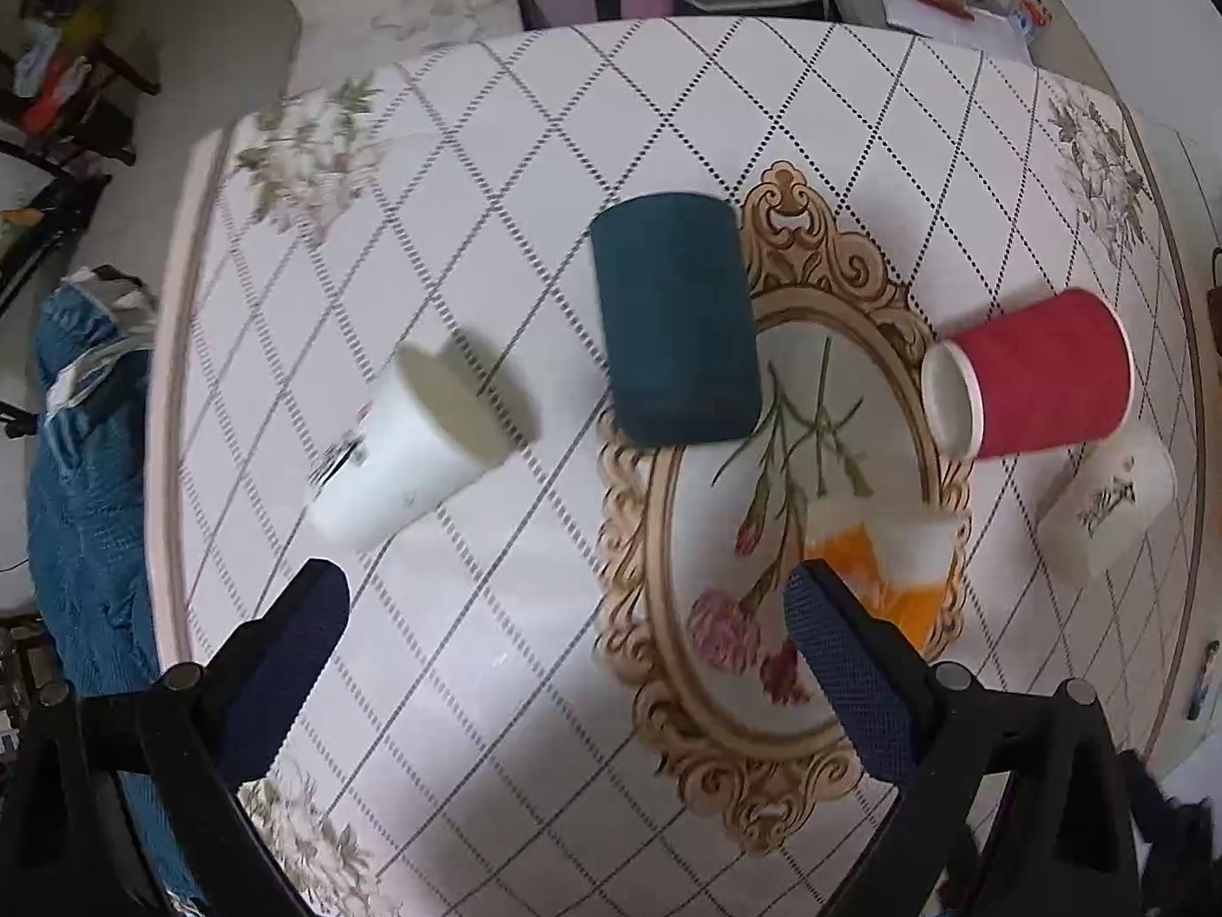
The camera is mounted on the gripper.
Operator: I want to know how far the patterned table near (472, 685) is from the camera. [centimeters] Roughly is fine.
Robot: 27 centimeters
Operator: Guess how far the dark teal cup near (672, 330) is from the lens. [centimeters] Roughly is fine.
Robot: 21 centimeters
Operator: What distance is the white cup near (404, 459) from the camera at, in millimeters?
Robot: 217 millimeters
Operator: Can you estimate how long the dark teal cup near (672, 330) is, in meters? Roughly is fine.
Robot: 0.11 meters
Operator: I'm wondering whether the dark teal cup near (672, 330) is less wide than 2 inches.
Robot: no
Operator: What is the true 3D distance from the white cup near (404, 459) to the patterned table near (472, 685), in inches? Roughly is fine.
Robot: 6 inches
